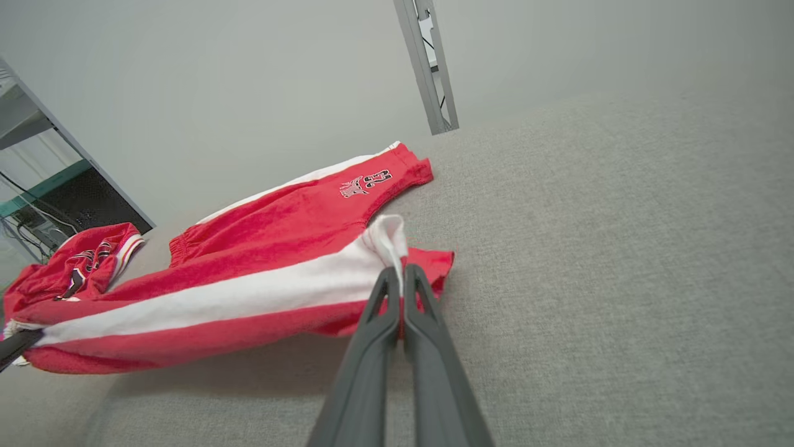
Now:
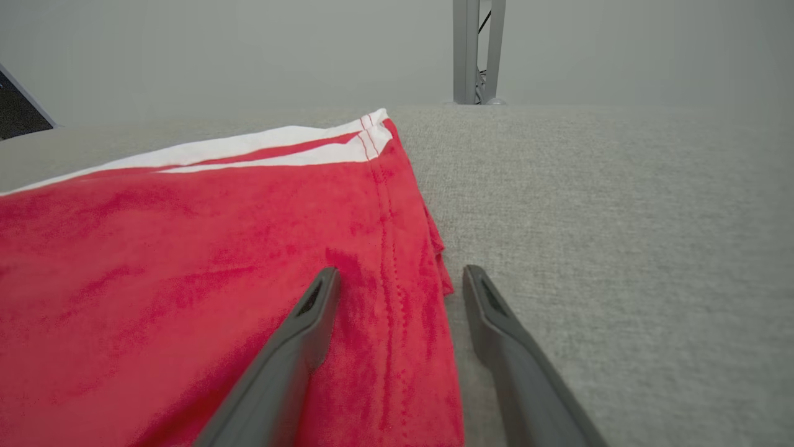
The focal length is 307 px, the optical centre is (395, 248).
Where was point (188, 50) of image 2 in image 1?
[257, 154]
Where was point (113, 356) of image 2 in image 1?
[334, 212]
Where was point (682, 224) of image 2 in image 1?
[511, 140]
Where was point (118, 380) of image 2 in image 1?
[340, 213]
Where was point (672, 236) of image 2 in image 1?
[506, 144]
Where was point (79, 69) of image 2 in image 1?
[178, 183]
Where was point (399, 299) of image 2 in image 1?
[417, 178]
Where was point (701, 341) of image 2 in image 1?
[507, 161]
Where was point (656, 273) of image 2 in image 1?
[498, 153]
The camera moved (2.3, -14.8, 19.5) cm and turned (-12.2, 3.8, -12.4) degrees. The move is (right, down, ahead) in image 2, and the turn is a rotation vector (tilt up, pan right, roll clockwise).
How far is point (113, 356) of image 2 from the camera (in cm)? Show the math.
Match in image 1: (334, 212)
Lens distortion: too large to triangulate
Estimated depth: about 9.3 cm
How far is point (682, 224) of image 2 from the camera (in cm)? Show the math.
Match in image 1: (511, 140)
Lens distortion: too large to triangulate
Estimated depth: about 11.5 cm
